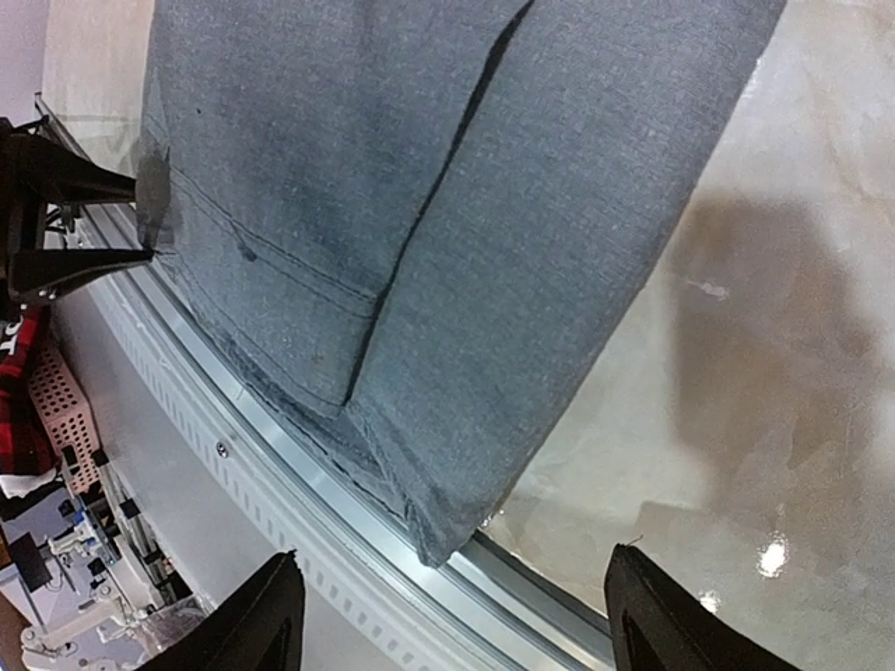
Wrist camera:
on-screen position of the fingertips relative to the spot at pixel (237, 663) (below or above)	above
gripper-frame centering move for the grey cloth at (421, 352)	0.4 inches left, 1.0 inches up
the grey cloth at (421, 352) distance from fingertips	2.5 inches
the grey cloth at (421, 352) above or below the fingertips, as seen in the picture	above
